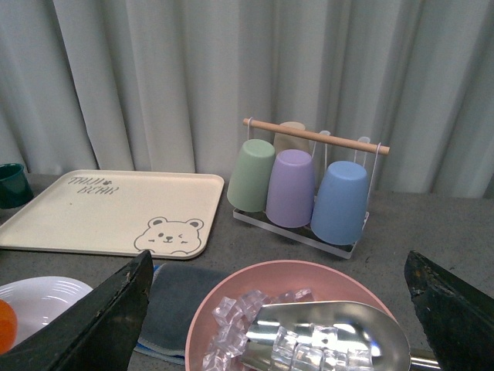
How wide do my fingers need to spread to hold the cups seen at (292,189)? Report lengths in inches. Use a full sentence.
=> The cups seen at (292,189) is approximately 2.7 inches in width.
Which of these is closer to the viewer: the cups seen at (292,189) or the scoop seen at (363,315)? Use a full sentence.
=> Looking at the cups seen at (292,189) and the scoop seen at (363,315), what sits nearer the lens is the scoop.
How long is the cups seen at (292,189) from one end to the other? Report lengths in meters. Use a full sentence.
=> The object referred to as the cups seen at (292,189) is roughly 0.122 meters long.
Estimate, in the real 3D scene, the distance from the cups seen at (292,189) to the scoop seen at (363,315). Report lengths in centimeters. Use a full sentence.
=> The real-world distance between the cups seen at (292,189) and the scoop seen at (363,315) is approximately 21.0 centimeters.
